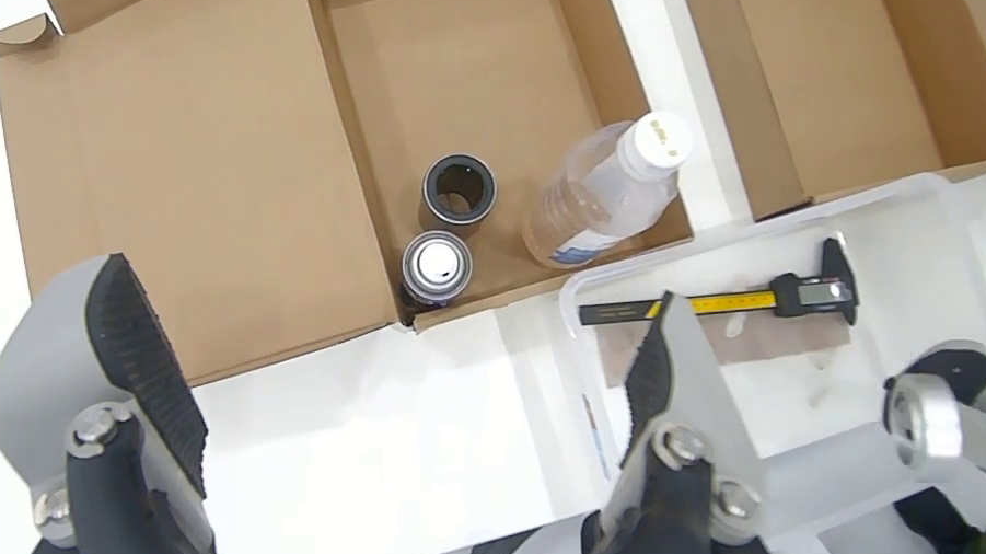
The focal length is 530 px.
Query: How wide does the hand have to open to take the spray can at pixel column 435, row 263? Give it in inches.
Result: about 1.9 in
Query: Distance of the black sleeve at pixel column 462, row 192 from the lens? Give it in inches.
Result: about 15.3 in
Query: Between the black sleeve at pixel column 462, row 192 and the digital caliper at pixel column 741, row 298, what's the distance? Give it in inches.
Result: about 9.6 in
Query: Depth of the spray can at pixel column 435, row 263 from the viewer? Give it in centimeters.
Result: about 32.0 cm
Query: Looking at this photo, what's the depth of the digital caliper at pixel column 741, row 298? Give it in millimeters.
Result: about 417 mm
